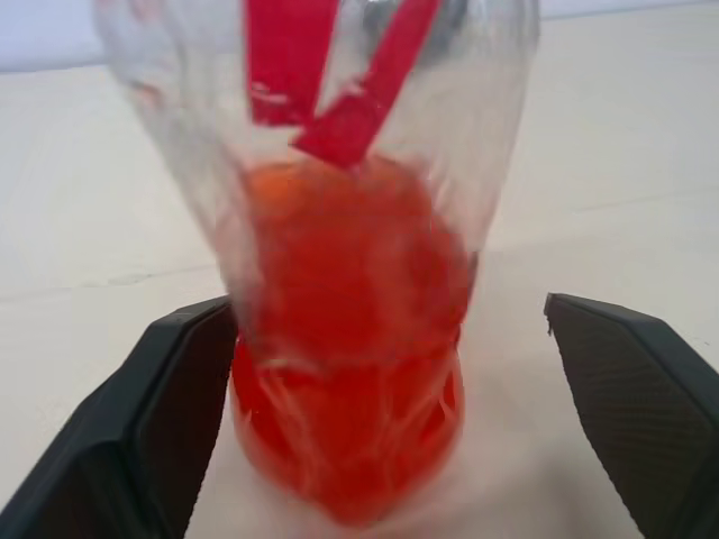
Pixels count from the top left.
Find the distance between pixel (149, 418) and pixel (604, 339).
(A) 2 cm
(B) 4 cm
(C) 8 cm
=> C
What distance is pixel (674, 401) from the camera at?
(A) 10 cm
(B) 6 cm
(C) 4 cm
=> B
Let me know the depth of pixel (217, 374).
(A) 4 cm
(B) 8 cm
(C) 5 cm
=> B
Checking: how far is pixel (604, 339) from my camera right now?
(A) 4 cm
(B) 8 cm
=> B
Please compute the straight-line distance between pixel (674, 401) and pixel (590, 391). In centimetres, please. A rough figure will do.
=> 2 cm
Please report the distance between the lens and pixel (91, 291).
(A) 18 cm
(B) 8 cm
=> A
